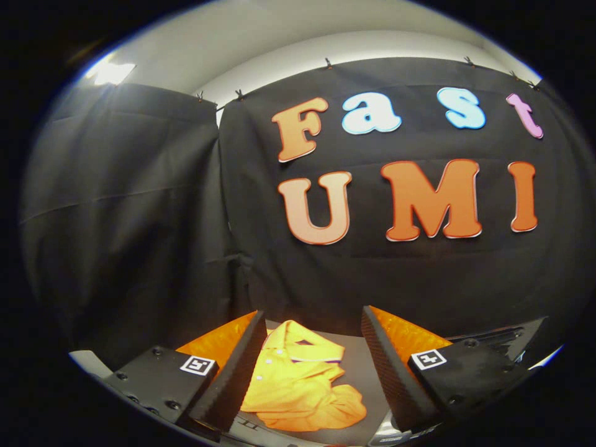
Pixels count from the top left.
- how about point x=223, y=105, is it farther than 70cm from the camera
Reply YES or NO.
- YES
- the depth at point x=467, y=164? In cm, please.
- 54.1cm
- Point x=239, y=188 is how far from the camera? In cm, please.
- 103.5cm
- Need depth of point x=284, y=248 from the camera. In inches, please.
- 39.4in
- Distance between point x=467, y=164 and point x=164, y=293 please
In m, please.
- 1.353m
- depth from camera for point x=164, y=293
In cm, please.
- 67.2cm
